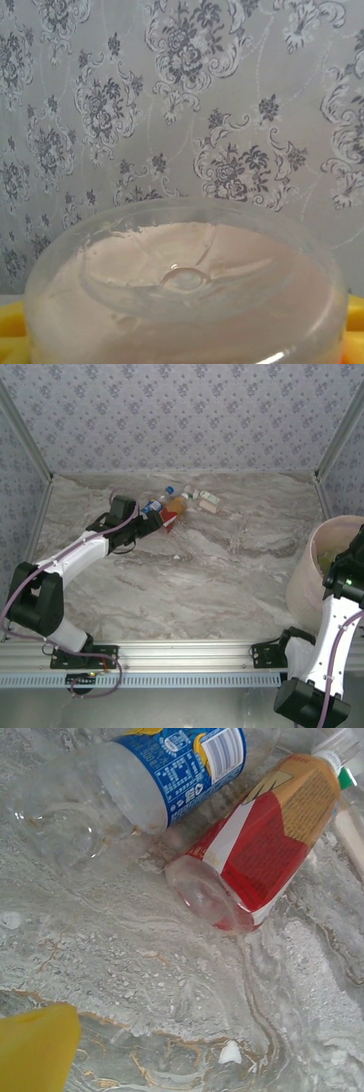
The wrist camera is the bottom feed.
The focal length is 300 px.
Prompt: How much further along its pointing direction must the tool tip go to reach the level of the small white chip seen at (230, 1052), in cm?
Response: About 9.3 cm along the axis.

